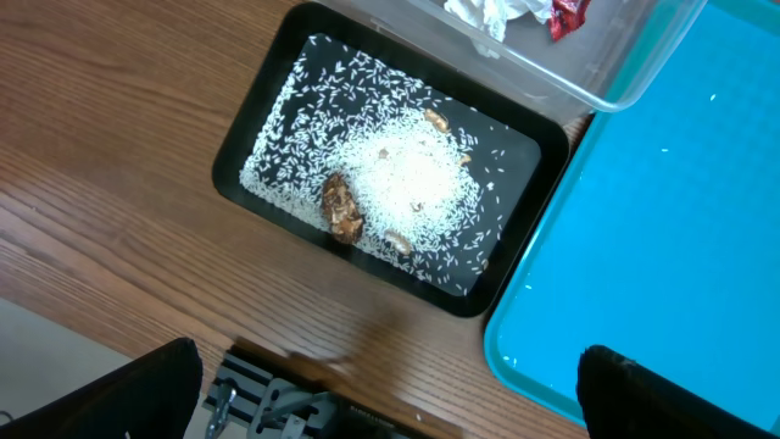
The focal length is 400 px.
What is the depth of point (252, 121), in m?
0.368
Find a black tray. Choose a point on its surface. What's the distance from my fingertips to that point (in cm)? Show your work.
Where the fingertips would meet: at (387, 361), depth ≈ 9.5 cm
Black tray: at (310, 20), depth ≈ 35.4 cm
Forward = object depth - fingertip depth = 35.4 - 9.5 = 25.9 cm
Right of the fingertips ≈ -7.2 cm
Down from the fingertips ≈ -21.4 cm
Total distance = √(forward² + right² + down²) = √(25.9² + (-7.2)² + (-21.4)²) = 34.4 cm
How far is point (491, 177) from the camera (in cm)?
37.2
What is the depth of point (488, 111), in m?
0.365
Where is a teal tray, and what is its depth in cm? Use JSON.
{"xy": [646, 279], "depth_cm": 37.1}
